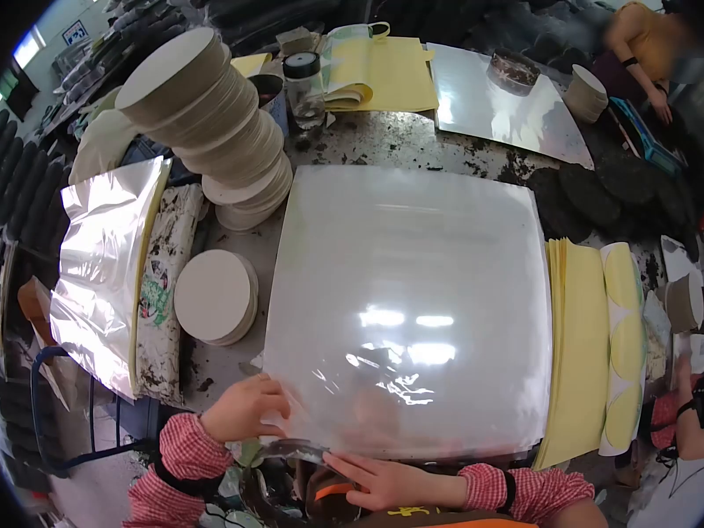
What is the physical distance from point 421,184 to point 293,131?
32.9 cm

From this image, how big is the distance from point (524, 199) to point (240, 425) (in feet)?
2.073

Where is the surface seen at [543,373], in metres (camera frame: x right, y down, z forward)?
(0.346, 0.197, 0.374)

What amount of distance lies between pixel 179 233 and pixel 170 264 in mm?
64

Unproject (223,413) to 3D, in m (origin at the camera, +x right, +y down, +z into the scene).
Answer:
(-0.167, 0.188, 0.281)

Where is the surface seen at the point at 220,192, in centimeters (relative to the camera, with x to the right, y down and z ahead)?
(-22.4, -12.3, 41.3)

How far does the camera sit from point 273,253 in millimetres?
478

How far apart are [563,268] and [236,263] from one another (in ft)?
1.978

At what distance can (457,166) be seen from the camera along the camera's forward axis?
0.533 metres

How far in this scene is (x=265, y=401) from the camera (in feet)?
1.038

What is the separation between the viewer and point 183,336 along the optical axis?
44.6 centimetres

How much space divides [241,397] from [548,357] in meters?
0.508

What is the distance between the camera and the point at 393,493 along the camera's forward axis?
24.4 centimetres

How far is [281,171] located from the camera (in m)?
0.468

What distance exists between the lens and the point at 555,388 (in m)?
0.369

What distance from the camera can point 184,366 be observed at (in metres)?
0.430

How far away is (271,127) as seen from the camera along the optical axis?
39.4 centimetres

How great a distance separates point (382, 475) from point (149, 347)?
44.9 cm
